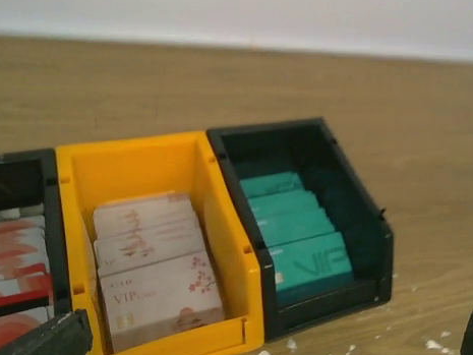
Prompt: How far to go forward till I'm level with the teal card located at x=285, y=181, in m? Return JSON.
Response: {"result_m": 0.318}

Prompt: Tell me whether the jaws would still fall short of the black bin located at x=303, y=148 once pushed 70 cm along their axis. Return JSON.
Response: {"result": false}

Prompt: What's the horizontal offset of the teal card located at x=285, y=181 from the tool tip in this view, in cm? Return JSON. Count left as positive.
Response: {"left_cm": -1.4}

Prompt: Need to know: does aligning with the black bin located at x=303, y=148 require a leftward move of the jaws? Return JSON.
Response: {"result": false}

